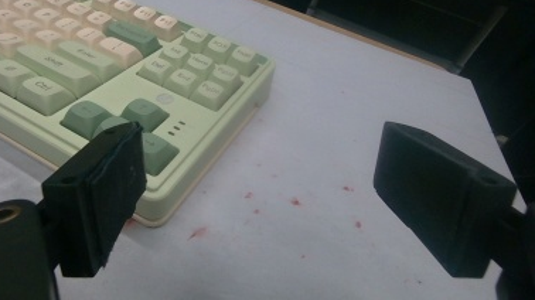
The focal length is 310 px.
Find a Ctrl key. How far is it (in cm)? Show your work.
Position in the image: (43, 95)
Edges: (23, 83), (63, 107)
Span in pixels = √((63 − 23)² + (107 − 83)²) = 47 px
Real span ≈ 2.3 cm
Distance = focal length × real span ÷ span in pixels = 310 × 2.3 ÷ 47 = 15.2 cm
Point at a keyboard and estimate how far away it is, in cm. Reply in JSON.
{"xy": [67, 62], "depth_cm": 17.4}
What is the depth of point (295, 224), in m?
0.162
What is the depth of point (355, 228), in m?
0.169
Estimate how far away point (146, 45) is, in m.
0.203
